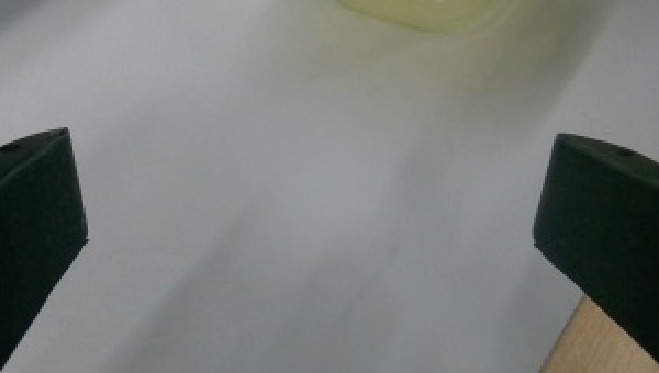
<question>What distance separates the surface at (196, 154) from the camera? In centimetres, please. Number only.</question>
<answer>14.5</answer>
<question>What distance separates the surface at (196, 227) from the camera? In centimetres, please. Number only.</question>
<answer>13.4</answer>
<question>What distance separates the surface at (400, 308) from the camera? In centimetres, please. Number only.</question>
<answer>12.9</answer>
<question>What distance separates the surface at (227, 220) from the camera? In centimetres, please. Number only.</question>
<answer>13.6</answer>
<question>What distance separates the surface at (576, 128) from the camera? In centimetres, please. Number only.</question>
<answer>15.9</answer>
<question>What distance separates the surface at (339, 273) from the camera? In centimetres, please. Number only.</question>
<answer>13.2</answer>
